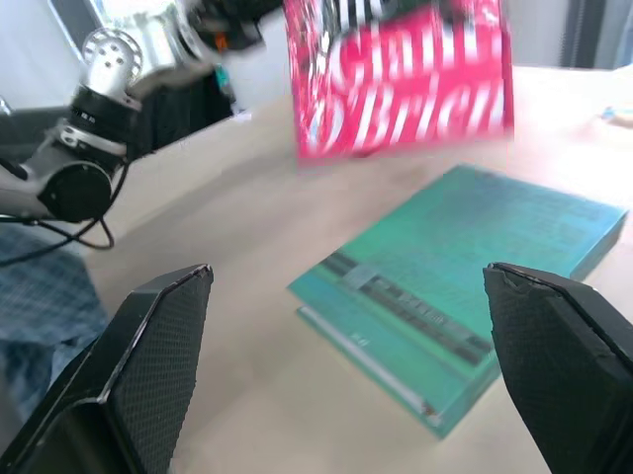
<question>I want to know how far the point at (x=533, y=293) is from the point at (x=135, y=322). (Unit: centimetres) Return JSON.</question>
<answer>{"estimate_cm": 8}</answer>
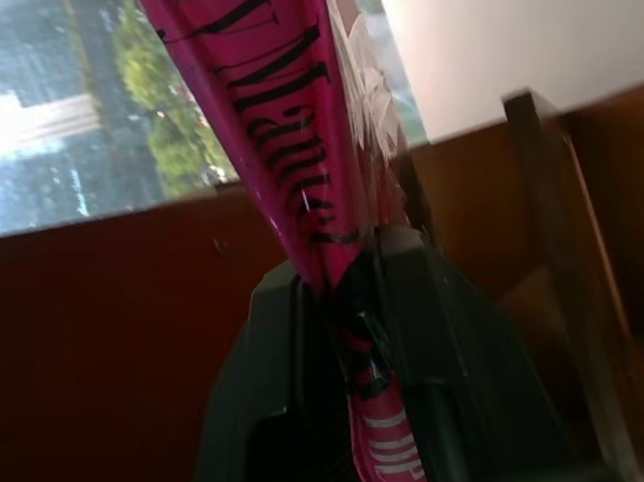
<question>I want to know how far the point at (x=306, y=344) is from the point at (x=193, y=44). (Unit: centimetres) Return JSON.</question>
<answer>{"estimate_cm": 4}</answer>
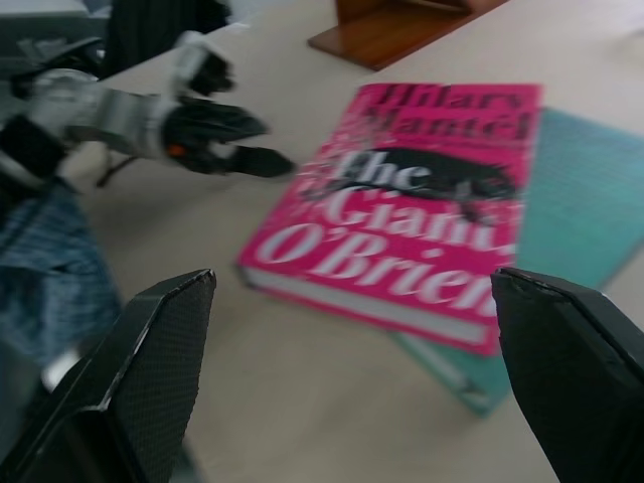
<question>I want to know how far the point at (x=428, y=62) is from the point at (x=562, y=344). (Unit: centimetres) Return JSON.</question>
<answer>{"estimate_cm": 44}</answer>
